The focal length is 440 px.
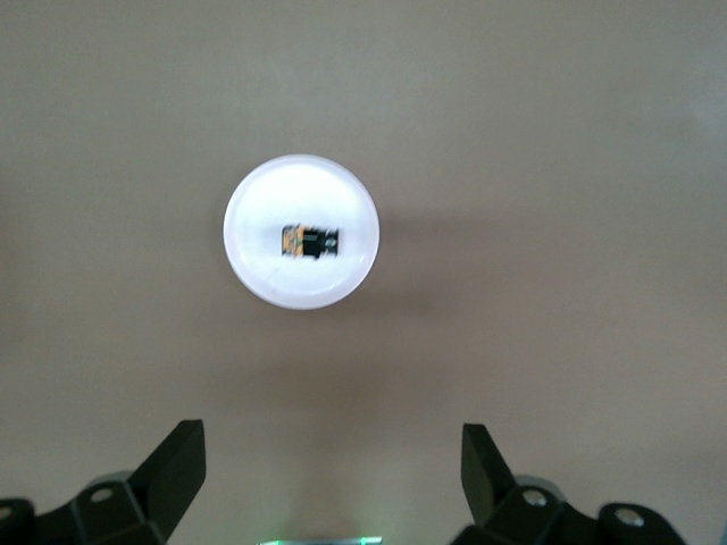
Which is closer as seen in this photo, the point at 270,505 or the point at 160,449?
the point at 160,449

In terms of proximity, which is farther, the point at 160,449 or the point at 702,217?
the point at 702,217

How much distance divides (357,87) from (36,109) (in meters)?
0.36

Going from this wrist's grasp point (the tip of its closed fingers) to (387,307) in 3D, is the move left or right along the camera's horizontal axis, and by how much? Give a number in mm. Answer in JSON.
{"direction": "right", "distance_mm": 39}

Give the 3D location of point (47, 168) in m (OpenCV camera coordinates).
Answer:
(-0.371, -0.123, 0.506)

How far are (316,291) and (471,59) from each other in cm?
33.2

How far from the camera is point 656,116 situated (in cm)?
53.5

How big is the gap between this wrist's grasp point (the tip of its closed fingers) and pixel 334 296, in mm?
393

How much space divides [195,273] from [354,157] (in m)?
0.24

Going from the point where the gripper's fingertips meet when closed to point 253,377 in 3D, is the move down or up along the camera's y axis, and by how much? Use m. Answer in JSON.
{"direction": "down", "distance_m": 0.079}

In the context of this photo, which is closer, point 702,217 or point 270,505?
point 702,217

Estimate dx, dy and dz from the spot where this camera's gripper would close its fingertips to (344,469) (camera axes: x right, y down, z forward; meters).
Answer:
(-0.020, 0.222, 0.467)

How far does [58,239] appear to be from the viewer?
1.728 ft

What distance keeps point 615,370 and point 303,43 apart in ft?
1.95

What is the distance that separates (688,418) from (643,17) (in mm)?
557

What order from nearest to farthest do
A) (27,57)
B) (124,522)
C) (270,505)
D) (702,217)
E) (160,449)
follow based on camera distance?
(124,522)
(160,449)
(27,57)
(702,217)
(270,505)

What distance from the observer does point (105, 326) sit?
55.7cm

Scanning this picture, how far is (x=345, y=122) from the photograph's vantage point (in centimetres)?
51.5

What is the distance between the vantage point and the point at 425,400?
24.11 inches

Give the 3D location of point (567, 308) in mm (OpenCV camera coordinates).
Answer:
(272, 46, 592)

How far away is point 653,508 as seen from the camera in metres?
0.69

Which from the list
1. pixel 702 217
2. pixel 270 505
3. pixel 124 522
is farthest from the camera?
pixel 270 505

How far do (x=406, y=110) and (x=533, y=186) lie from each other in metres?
0.18

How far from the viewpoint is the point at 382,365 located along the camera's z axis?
0.59m

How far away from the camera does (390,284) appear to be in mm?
568

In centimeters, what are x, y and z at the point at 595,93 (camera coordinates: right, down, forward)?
(27.6, -21.7, 52.3)

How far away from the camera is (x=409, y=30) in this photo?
493 millimetres
